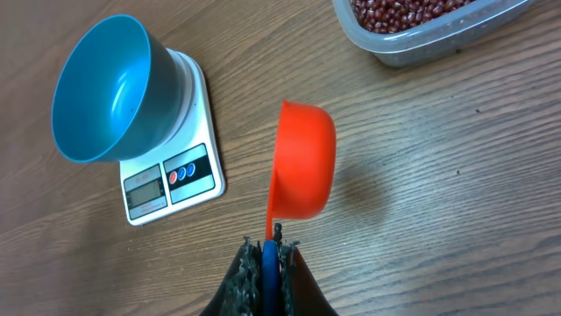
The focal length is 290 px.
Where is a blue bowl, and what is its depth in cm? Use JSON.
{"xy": [117, 93], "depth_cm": 37.6}
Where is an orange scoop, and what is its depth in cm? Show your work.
Location: (307, 140)
Endpoints: (296, 218), (311, 106)
Apparent size = sqrt((311 - 296)^2 + (218 - 106)^2) = 113 px
Real size ≈ 5.5 cm
Distance from the camera = focal length * real size / apparent size = 290 * 5.5 / 113 = 14.1 cm
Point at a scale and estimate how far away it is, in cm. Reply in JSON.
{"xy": [172, 178], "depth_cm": 34.2}
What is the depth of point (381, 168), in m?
0.26
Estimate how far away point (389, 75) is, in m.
0.27
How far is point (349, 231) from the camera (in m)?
0.26
